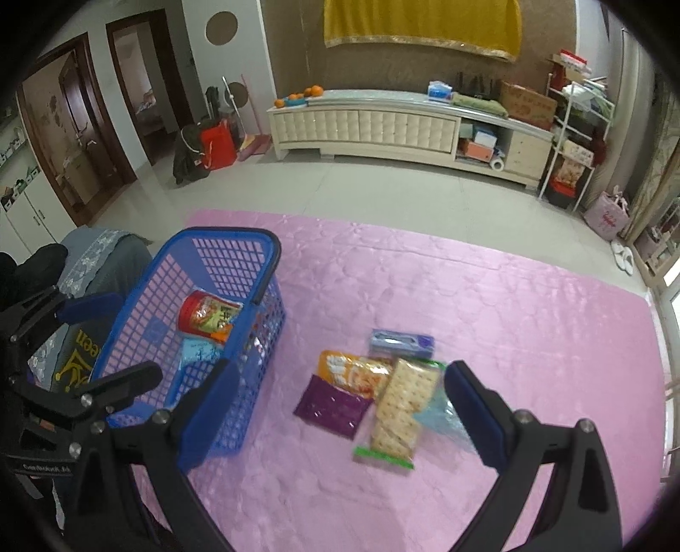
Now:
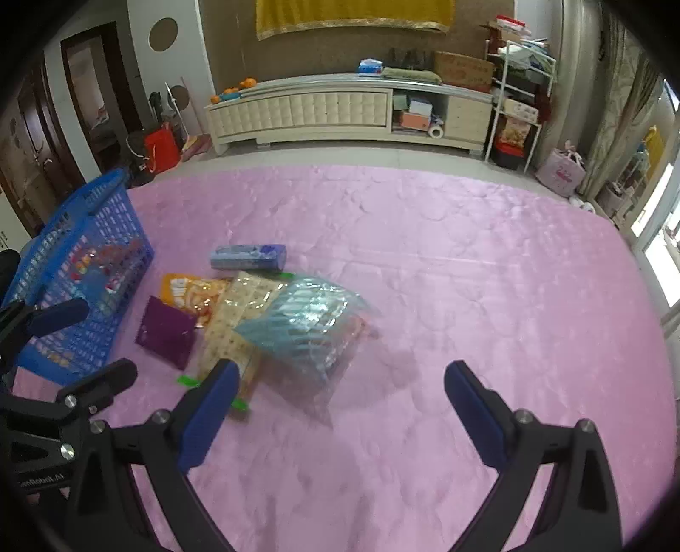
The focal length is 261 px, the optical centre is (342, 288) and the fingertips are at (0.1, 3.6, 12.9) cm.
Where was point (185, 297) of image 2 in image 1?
[346, 376]
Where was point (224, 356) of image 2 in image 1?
[398, 433]
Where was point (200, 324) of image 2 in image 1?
[364, 401]
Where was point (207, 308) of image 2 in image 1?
[368, 387]
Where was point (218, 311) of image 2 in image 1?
[385, 394]
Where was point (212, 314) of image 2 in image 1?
[376, 394]
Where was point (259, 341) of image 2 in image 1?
[432, 426]
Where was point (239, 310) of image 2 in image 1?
[405, 394]
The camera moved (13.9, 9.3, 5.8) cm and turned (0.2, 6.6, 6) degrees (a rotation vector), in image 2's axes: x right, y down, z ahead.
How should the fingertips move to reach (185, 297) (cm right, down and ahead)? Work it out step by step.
In image 1: (346, 376)
Lens distortion: too large to triangulate
Depth ≈ 22.7 cm
Right of the camera ≈ -15.7 cm
Down from the camera ≈ 0.9 cm
From the fingertips = (right, down, depth) - fingertips = (-15.7, 0.9, 22.7) - (0.1, 3.6, 12.9) = (-15.8, -2.7, 9.8) cm
Would closing now pinch that exact spot? no
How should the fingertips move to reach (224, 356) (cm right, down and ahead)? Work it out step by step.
In image 1: (398, 433)
Lens distortion: too large to triangulate
Depth ≈ 18.8 cm
Right of the camera ≈ -9.4 cm
Down from the camera ≈ 5.4 cm
From the fingertips = (right, down, depth) - fingertips = (-9.4, 5.4, 18.8) - (0.1, 3.6, 12.9) = (-9.5, 1.8, 5.9) cm
Would closing now pinch that exact spot? no
